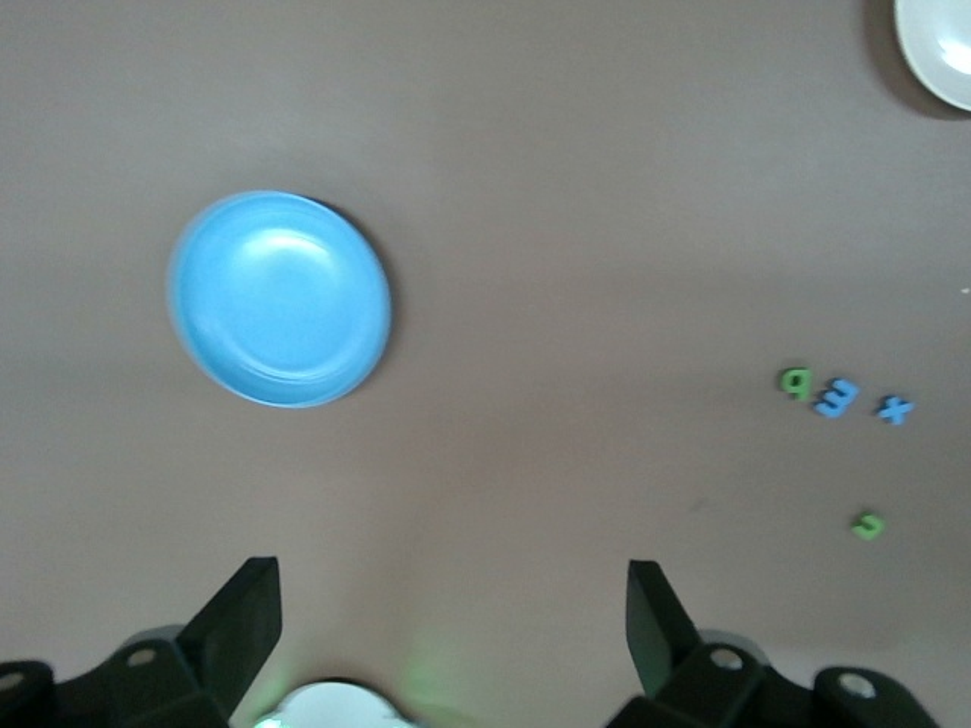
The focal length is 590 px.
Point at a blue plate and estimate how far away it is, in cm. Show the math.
Location: (278, 288)
Endpoints: (178, 248), (383, 351)
Size in pixels = sqrt((383 - 178)^2 + (351 - 248)^2) = 229 px
Physical size: about 20.5 cm
Distance = focal length * physical size / size in pixels = 590 * 20.5 / 229 = 52.8 cm
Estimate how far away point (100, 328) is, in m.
0.573
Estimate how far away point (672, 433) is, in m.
0.589
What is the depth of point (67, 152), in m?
0.529
